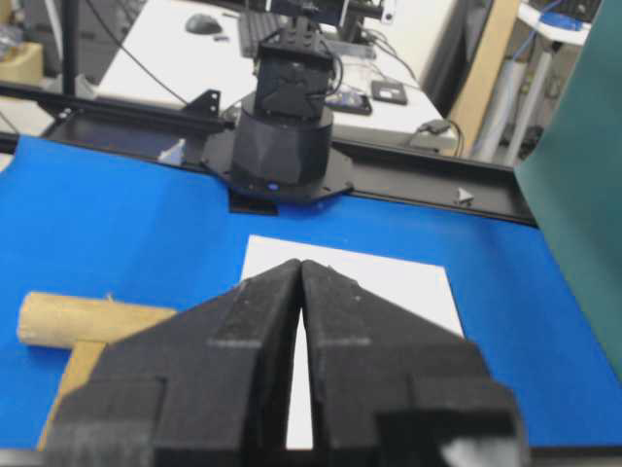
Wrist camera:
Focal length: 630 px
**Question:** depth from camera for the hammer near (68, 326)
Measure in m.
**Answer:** 0.476 m.

